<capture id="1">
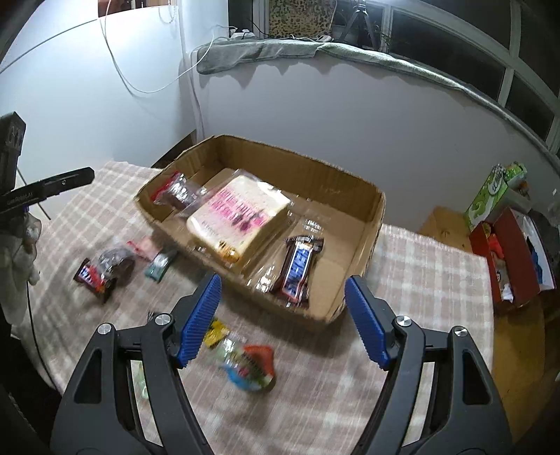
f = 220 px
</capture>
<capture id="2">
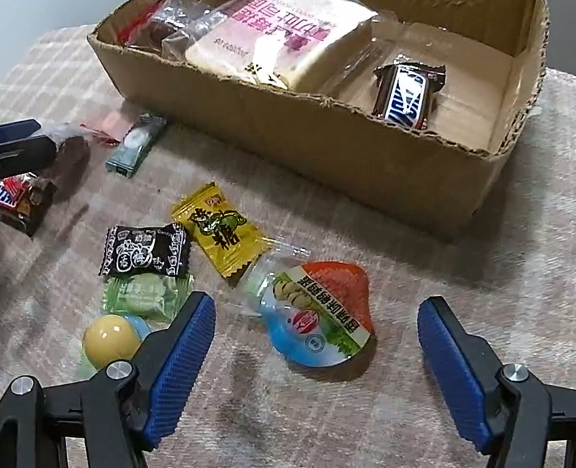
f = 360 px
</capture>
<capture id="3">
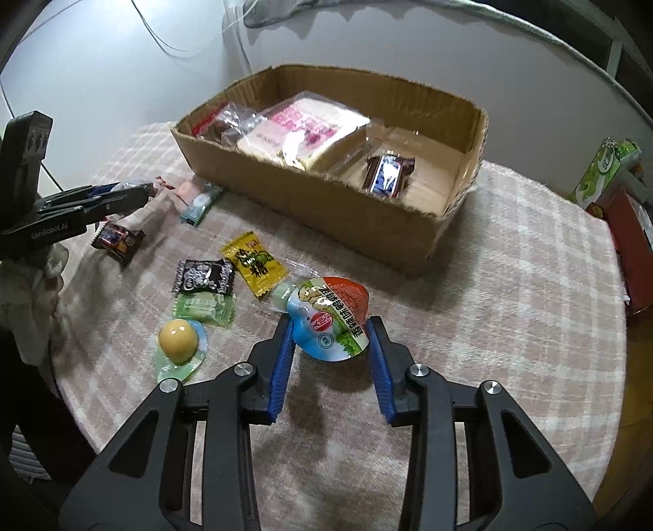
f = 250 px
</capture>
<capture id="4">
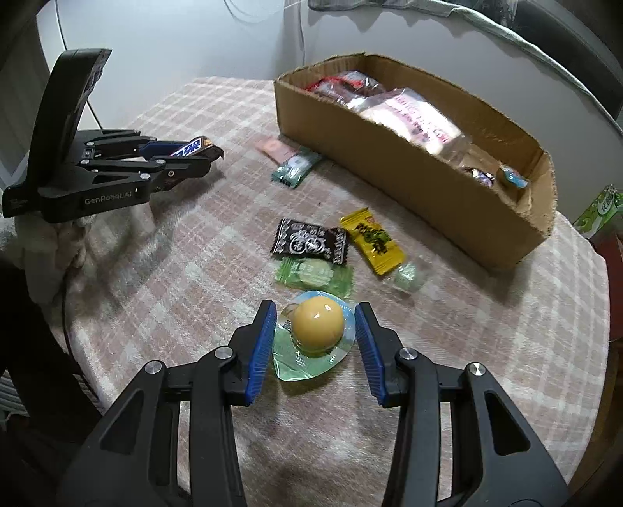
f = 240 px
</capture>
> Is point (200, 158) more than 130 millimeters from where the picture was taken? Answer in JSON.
{"estimate": true}
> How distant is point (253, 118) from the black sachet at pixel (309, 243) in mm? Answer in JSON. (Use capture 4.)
{"estimate_mm": 192}
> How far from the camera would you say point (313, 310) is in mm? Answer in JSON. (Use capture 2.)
{"estimate_mm": 129}
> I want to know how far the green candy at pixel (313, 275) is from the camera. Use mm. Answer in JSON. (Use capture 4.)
{"estimate_mm": 152}
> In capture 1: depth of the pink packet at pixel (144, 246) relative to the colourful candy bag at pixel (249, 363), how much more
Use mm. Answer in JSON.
{"estimate_mm": 90}
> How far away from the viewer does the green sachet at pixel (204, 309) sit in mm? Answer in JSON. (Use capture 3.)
{"estimate_mm": 156}
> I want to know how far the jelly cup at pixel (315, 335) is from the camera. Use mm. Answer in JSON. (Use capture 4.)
{"estimate_mm": 102}
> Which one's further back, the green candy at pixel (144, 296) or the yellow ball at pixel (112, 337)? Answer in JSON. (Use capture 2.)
{"estimate": "green candy"}
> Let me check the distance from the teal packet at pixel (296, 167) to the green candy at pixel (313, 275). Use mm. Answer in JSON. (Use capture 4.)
{"estimate_mm": 99}
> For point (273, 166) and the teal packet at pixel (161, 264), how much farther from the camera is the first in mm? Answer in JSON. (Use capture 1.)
{"estimate_mm": 67}
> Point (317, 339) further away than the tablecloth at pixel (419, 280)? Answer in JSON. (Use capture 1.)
{"estimate": false}
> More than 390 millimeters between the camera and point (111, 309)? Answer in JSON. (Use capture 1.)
{"estimate": false}
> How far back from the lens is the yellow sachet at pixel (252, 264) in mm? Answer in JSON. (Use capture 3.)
{"estimate_mm": 166}
